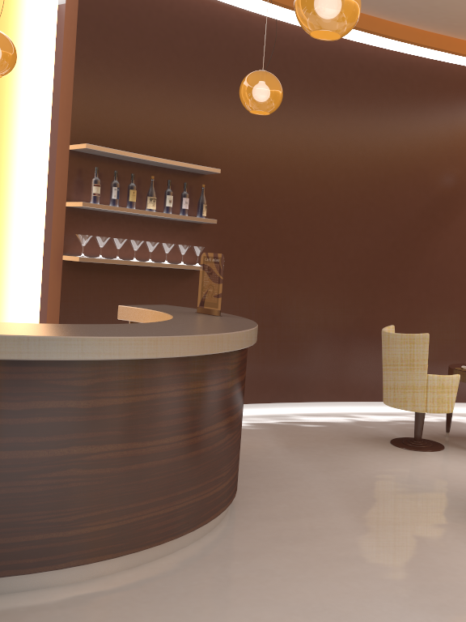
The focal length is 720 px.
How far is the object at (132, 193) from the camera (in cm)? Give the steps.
Endpoints: (133, 173), (130, 208)
Real size ≈ 29.0 cm
Size in pixels = √((133 − 130)² + (208 − 173)²) = 35 px
Distance from the camera = focal length × real size ÷ size in pixels = 720 × 29.0 ÷ 35 = 596.6 cm
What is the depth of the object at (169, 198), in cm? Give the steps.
Endpoints: (170, 180), (167, 213)
Real size ≈ 28.6 cm
Size in pixels = √((170 − 167)² + (213 − 180)²) = 33 px
Distance from the camera = focal length × real size ÷ size in pixels = 720 × 28.6 ÷ 33 = 624.0 cm
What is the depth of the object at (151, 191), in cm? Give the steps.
Endpoints: (152, 175), (150, 211)
Real size ≈ 30.2 cm
Size in pixels = √((152 − 150)² + (211 − 175)²) = 36 px
Distance from the camera = focal length × real size ÷ size in pixels = 720 × 30.2 ÷ 36 = 604.0 cm
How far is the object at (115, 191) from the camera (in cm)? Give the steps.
Endpoints: (115, 171), (113, 206)
Real size ≈ 28.8 cm
Size in pixels = √((115 − 113)² + (206 − 171)²) = 35 px
Distance from the camera = focal length × real size ÷ size in pixels = 720 × 28.8 ÷ 35 = 592.5 cm
